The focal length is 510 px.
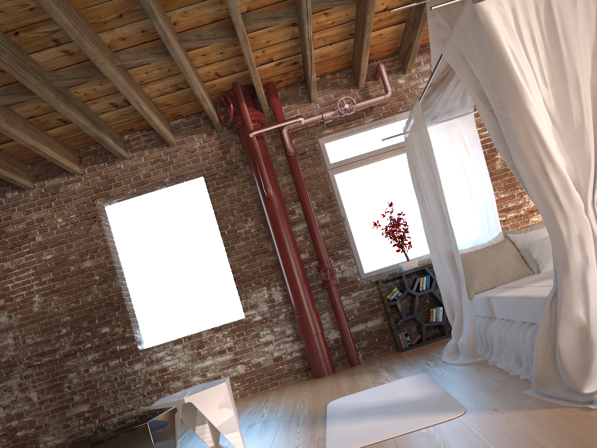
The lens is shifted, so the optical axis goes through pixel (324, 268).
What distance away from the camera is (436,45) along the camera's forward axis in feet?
12.7

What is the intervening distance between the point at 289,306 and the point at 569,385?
3.84 m

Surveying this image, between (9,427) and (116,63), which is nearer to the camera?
(116,63)

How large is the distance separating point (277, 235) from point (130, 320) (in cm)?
202

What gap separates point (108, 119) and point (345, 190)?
9.07ft

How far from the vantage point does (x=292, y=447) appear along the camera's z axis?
10.7 ft

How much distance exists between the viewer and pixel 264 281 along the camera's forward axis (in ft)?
19.8

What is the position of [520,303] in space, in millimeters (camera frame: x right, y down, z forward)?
(1267, 222, 3308)

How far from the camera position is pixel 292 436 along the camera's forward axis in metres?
3.55

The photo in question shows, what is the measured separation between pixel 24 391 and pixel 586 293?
603cm

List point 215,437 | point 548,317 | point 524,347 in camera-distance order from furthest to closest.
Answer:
point 215,437 → point 524,347 → point 548,317

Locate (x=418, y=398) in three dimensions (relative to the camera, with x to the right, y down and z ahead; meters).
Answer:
(0.64, 0.88, 3.47)

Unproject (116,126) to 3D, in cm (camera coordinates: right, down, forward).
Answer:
(-236, -161, 583)

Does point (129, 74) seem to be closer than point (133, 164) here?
Yes

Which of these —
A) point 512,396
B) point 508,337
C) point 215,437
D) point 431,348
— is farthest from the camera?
point 431,348

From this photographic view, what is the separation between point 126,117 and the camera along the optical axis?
18.7 ft

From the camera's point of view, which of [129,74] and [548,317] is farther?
[129,74]

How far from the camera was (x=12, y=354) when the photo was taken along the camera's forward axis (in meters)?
5.99

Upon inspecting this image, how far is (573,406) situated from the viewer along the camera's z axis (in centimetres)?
247

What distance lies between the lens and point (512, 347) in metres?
3.43

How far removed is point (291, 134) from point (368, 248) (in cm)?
164

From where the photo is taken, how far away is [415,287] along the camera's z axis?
5.74m

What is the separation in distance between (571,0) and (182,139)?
461 cm
